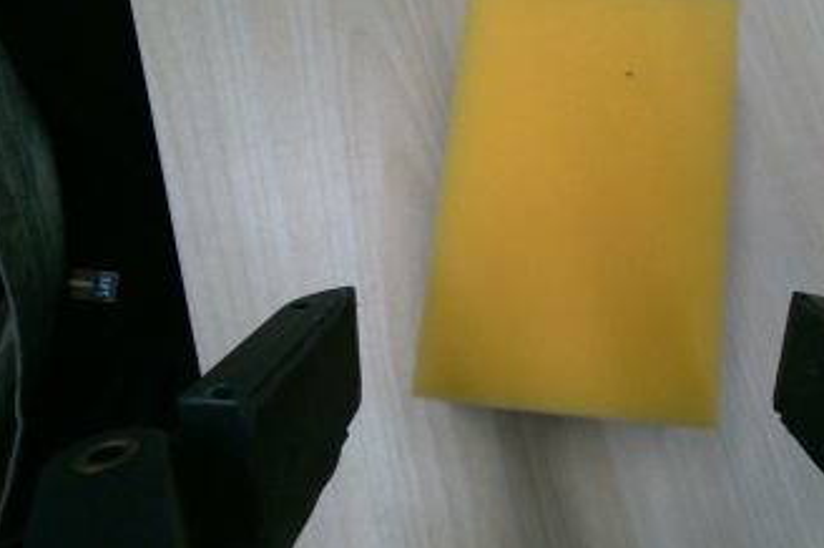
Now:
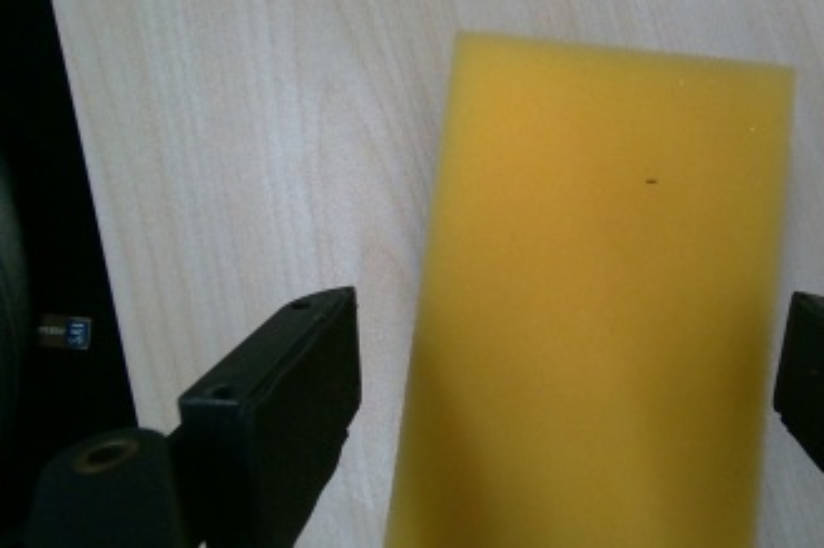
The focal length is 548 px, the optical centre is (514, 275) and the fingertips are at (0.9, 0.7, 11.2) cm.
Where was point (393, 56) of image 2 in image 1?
[413, 6]
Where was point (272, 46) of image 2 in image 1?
out of view
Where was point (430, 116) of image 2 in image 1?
[444, 51]
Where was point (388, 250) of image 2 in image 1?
[408, 159]
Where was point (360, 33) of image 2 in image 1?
out of view
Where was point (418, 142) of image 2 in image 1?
[434, 69]
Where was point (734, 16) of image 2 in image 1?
out of view
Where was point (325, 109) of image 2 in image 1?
[355, 48]
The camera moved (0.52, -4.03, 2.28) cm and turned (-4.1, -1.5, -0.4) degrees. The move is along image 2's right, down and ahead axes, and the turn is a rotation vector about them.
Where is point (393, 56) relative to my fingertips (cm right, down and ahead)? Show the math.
Same point in image 1: (413, 6)
Lens distortion: small
With the camera's turn undone = (413, 6) rotated by (4.1, 1.5, 0.4) degrees = (426, -44)
Shift in y = -44 − 56 = -100 px
Pixels from centre = -44 − 275 = -319 px
Depth = (focal length × move down − pixels from centre × move ahead) / shift = (548 × (-4.03) − (-319) × 2.28) / (-100) = (-2208.44 − (-727.32)) / (-100) = -1481.12 / (-100) = 14.8 cm
Right of the camera = (x − centre x) × depth / focal length = (393 − 514) × 14.8 / 548 = -3.3 cm
Down from the camera = (y − centre y) × depth / focal length = (56 − 275) × 14.8 / 548 = -5.9 cm
From the fingertips = (right, down, depth) − fingertips = (-3.3, -5.9, 14.8) − (0.9, 0.7, 11.2) = (-4.2, -6.6, 3.6) cm
Between the fingers? no
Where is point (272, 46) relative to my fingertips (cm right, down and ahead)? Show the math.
Same point in image 1: out of view, so can't triangulate
Depth by eye ≈ 14.7 cm
Right of the camera = (x − centre x) × depth / focal length = (272 − 514) × 14.7 / 548 = -6.5 cm
Down from the camera = (y − centre y) × depth / focal length = (46 − 275) × 14.7 / 548 = -6.1 cm
From the fingertips = (right, down, depth) − fingertips = (-6.5, -6.1, 14.7) − (0.9, 0.7, 11.2) = (-7.4, -6.8, 3.5) cm
Between the fingers? no
